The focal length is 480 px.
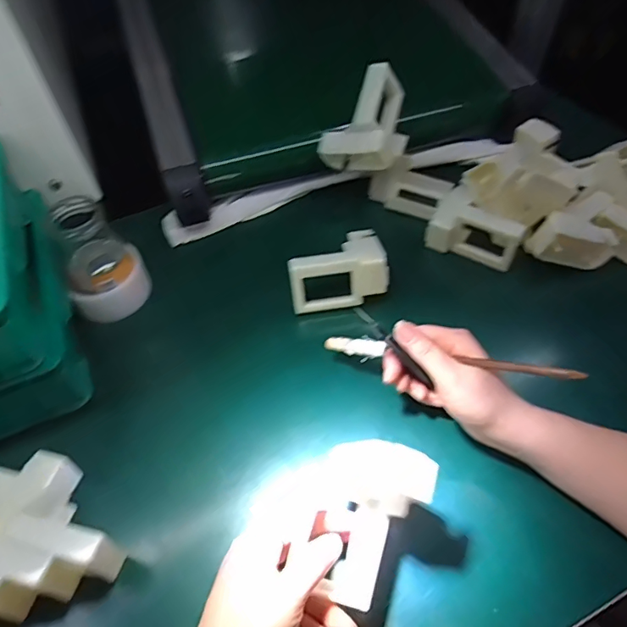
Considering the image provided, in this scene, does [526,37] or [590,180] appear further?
[526,37]

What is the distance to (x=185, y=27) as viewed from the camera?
96.6 cm

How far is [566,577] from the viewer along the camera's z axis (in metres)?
0.36

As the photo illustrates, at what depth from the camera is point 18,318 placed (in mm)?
391

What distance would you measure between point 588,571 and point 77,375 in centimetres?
46.3

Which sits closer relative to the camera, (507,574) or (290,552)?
(290,552)

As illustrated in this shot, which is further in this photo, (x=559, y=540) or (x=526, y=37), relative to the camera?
(x=526, y=37)

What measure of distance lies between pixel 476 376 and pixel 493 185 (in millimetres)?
254

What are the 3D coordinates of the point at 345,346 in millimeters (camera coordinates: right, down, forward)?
(29, 31, 443)

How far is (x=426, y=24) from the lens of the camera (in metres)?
0.68

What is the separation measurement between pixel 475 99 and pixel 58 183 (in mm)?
544

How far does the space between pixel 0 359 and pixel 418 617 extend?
378mm

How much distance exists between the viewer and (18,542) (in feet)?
1.10

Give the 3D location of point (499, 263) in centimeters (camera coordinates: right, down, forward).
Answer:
(20.8, -5.6, 53.6)

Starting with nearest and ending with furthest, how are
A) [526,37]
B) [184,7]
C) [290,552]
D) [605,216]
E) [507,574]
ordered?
[290,552], [507,574], [605,216], [526,37], [184,7]

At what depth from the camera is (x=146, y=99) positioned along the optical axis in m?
0.59

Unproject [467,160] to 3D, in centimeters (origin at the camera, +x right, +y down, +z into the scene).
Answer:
(20.6, -20.5, 64.1)

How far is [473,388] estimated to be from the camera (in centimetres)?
36.9

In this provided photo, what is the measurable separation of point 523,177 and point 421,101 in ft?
1.00

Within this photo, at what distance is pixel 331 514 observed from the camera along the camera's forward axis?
359 millimetres

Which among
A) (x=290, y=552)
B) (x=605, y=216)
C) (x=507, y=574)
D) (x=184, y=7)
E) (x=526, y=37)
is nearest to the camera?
(x=290, y=552)

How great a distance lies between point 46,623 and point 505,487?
379mm

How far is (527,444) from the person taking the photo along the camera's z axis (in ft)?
1.21
